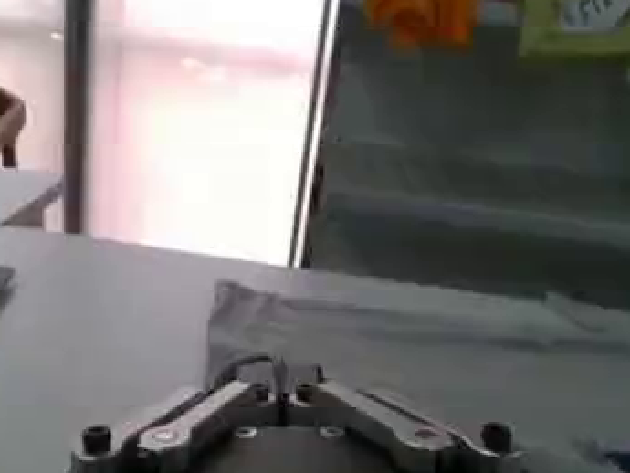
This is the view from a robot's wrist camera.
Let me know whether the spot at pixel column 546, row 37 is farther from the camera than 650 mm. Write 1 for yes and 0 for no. 1
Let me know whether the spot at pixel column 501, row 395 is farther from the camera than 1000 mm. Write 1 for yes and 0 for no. 0
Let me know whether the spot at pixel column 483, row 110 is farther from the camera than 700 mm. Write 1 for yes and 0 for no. 1
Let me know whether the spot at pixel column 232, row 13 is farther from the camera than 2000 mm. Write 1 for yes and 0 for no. 0
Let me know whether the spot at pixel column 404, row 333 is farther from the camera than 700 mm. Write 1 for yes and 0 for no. 0
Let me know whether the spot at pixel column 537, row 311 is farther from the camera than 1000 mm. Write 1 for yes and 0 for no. 0
